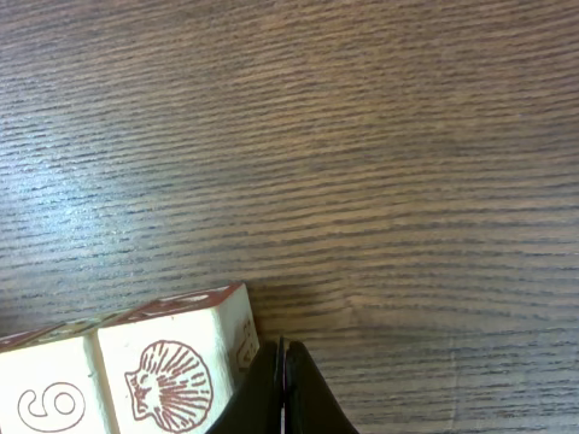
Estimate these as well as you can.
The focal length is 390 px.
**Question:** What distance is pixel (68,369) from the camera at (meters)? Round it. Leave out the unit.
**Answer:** 0.08

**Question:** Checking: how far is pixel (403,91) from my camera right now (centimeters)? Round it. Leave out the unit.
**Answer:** 11

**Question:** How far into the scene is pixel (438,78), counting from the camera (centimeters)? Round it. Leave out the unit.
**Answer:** 11

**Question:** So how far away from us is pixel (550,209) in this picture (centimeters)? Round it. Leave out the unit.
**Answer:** 10

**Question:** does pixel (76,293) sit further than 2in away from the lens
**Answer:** Yes

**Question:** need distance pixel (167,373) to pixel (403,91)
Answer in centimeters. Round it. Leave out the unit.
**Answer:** 9

